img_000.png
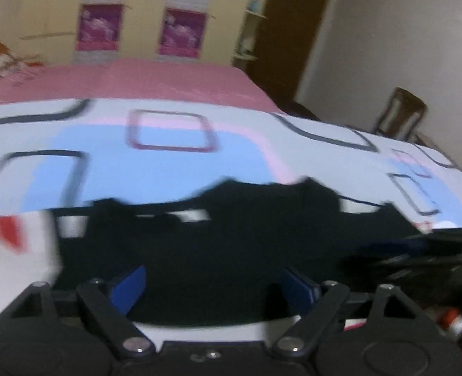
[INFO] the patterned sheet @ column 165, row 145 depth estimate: 29.5 cm
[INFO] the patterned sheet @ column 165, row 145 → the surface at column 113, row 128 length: 7.6 cm
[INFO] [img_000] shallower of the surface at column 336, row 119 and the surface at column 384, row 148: The surface at column 384, row 148
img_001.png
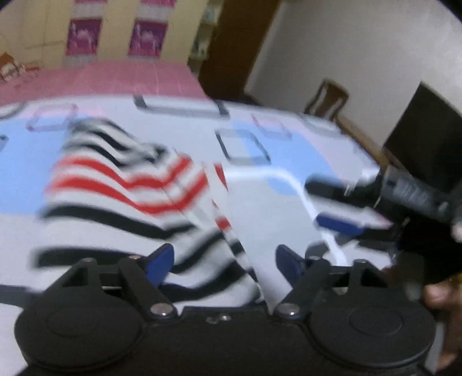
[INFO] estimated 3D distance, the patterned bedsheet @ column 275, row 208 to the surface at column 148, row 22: 246.8 cm
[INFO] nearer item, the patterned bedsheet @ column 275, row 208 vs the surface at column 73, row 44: The patterned bedsheet @ column 275, row 208
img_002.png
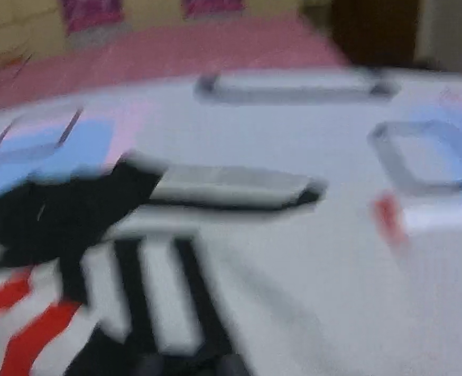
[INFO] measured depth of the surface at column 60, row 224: 27.7 cm
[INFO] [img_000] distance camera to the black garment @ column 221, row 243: 19.1 cm
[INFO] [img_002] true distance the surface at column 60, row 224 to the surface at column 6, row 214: 6.4 cm
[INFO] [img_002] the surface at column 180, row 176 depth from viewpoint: 31.8 cm
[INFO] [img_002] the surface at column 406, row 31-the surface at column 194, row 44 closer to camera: The surface at column 194, row 44
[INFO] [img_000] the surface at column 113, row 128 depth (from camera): 30.1 cm
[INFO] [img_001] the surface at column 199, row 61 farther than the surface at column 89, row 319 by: 246.5 cm
